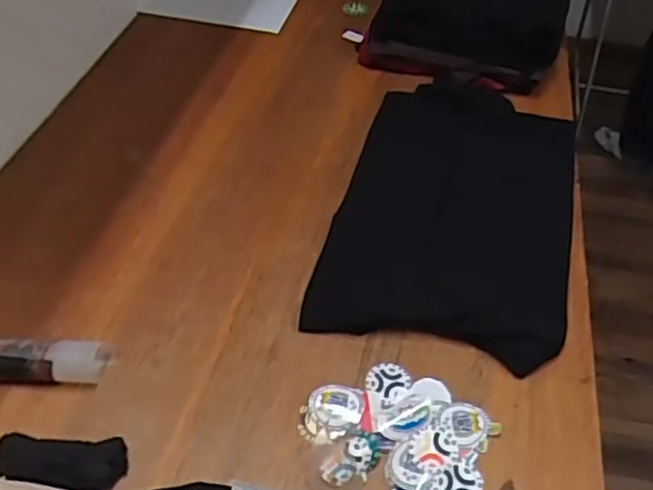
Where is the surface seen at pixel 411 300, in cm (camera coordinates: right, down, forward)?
(14.2, 9.1, 107.9)

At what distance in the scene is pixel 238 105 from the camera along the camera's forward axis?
117.9 cm

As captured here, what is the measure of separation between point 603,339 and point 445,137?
919 mm

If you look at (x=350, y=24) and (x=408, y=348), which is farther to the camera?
(x=350, y=24)

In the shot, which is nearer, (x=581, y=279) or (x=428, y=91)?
(x=581, y=279)

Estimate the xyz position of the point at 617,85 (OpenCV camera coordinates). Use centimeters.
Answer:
(114.0, -62.7, 238.2)

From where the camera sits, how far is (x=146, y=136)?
3.610ft

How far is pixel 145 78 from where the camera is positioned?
1.217m

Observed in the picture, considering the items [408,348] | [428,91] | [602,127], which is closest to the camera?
[408,348]

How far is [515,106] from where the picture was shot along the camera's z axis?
3.789ft

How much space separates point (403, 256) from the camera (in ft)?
3.758

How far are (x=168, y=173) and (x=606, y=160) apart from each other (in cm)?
174.9

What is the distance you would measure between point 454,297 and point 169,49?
0.696 m

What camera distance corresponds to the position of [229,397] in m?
0.812

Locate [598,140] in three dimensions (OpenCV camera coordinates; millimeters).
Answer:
(1001, -383, 2260)

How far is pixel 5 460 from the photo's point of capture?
743 mm

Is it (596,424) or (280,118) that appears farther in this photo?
(280,118)

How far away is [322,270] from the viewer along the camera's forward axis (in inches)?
42.78

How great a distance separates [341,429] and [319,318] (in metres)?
0.155

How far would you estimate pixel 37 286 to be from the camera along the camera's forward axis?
37.20 inches

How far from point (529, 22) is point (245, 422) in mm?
861

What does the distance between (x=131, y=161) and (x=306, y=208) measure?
28.3 cm

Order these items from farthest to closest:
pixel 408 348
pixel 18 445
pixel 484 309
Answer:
pixel 484 309
pixel 408 348
pixel 18 445
